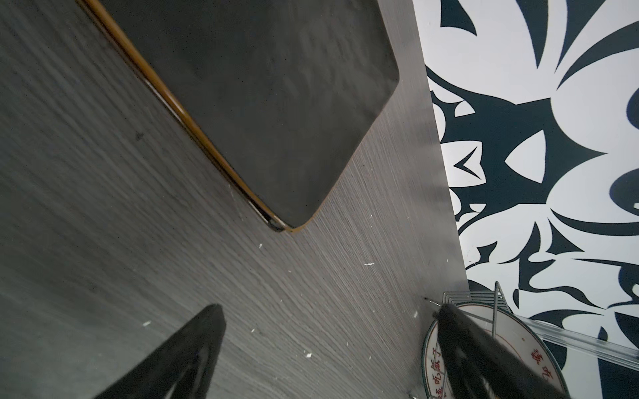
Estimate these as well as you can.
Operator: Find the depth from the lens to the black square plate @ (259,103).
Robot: The distance from the camera to the black square plate @ (259,103) is 12.0 cm.
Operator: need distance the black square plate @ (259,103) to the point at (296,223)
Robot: Measured point to point, the black square plate @ (259,103) and the point at (296,223) are 6.5 cm apart.
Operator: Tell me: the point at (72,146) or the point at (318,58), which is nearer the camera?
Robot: Between the point at (318,58) and the point at (72,146), the nearer to the camera turns out to be the point at (72,146).
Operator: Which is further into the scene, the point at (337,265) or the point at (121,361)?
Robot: In this photo, of the point at (337,265) and the point at (121,361), the more distant one is the point at (337,265).
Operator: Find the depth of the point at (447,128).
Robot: Measured from the camera, the point at (447,128) is 49.7 cm away.
